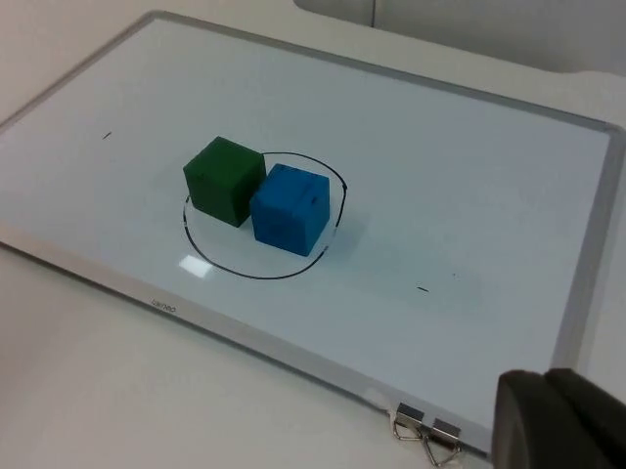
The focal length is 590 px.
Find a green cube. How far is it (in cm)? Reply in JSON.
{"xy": [223, 180], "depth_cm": 49.0}
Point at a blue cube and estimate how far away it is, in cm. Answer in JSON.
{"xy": [289, 207], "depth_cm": 46.2}
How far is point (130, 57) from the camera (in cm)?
70.9
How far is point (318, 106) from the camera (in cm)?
63.6
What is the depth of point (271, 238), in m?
0.496
